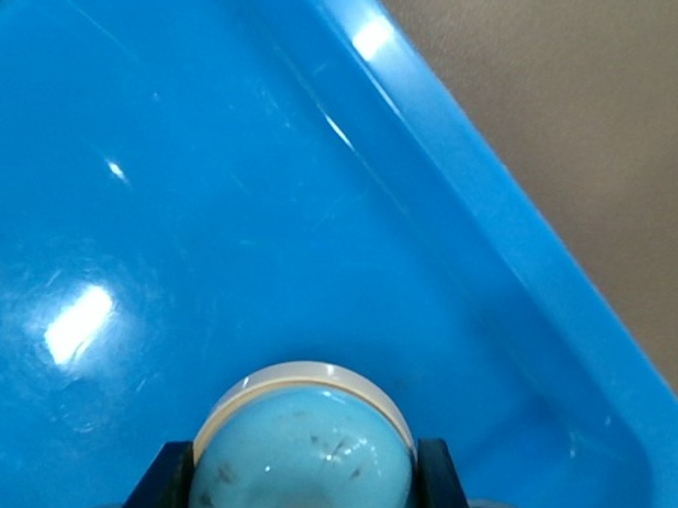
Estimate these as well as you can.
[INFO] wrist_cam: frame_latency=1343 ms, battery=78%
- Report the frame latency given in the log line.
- 1343 ms
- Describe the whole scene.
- A shiny blue tray with a raised edge fills most of the view, with bright light reflections on its surface. At the bottom, a pale blue, rounded object with a whitish rim sits between two dark gripper fingers. A plain brown surface shows beyond the tray at the upper right.
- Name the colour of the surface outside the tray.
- The surface outside the tray is brown.
- Give the 3D distance separating the tray floor at [83, 159] and the pale blue bell at [301, 484]. (Unit: m)
- 0.114 m
- What's the z-distance of the surface at [382, 260] from the camera? (Unit: m)
- 0.177 m
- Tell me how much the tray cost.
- I can't tell the tray's price from a photo.
- In this photo, does the tray floor at [83, 159] lie less than 0.08 m from the point the shot was taken from? Reply YES or NO.
- NO
- Need to know the nearer one: the surface at [392, 218] or the pale blue bell at [301, 484].
- The pale blue bell at [301, 484]
